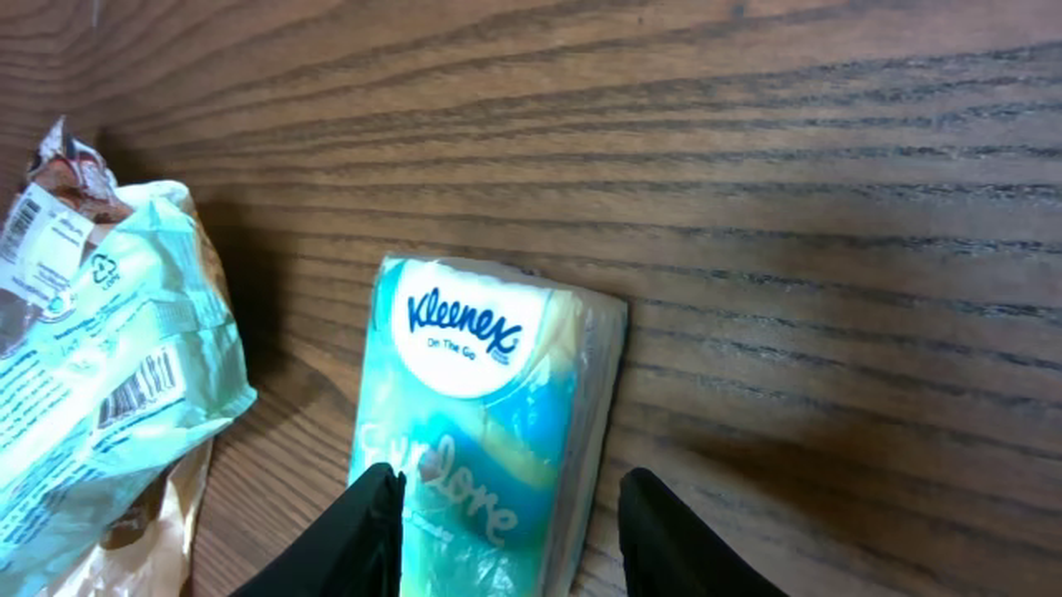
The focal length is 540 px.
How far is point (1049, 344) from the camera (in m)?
0.084
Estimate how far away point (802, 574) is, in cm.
10.1
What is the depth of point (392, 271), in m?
0.119
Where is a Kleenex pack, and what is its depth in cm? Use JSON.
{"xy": [483, 398], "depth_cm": 10.4}
